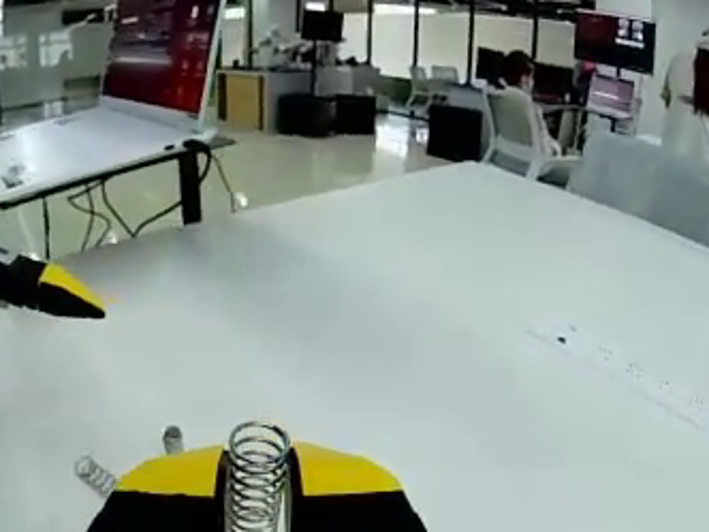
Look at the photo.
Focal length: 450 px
closer to camera: the point at (257, 325) or the held spring located at (261, 477)?
held spring located at (261, 477)
Which is closest to the camera between the point at (197, 214) and the point at (321, 3)?
point at (197, 214)
Estimate the camera's range to the point at (235, 105). [centimeters] Roughly is fine.
514
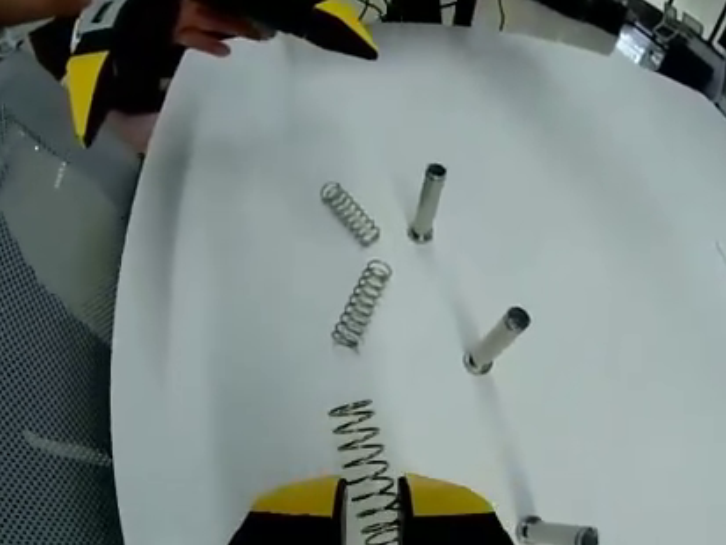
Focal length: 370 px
closer to camera: the point at (544, 378) or the point at (231, 139)?
point at (544, 378)
Which is closest to the camera between the point at (108, 227) and the spring located at (359, 450)?
spring located at (359, 450)
Estimate the camera's range to the point at (41, 269). [centimeters] Roughly is fine.
17
